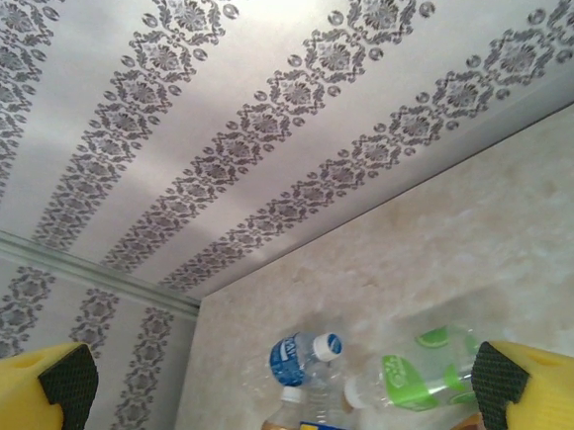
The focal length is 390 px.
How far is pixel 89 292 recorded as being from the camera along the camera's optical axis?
32.21 inches

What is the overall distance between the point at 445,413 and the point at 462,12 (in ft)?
1.20

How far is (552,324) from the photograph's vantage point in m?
0.32

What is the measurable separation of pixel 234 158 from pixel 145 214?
0.22 m

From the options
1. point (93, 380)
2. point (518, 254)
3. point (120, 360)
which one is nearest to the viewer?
point (93, 380)

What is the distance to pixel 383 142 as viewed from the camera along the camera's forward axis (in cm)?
48.1

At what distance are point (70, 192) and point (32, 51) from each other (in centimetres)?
26.0

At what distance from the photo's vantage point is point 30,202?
2.136 feet

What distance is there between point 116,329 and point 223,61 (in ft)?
2.14

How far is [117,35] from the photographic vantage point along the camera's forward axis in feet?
1.29

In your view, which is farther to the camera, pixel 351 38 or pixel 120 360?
pixel 120 360

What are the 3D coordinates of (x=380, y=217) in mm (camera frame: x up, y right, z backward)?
(-4, 130, -544)

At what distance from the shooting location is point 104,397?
2.483 ft

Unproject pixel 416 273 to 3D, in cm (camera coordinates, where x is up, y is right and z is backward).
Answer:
(-6.8, 15.1, -45.5)

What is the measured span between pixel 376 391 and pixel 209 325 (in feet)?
1.70

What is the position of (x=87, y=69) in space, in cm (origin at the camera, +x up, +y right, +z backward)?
(16.2, -22.3, -42.9)

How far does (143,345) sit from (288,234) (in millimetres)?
442

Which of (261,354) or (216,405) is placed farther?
(216,405)

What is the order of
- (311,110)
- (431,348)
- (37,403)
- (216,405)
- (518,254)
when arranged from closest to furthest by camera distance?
(37,403) < (431,348) < (518,254) < (311,110) < (216,405)

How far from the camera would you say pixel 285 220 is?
637mm

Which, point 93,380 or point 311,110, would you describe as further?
point 311,110

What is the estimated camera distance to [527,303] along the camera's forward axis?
1.128 feet

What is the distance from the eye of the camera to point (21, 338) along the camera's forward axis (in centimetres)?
71.1
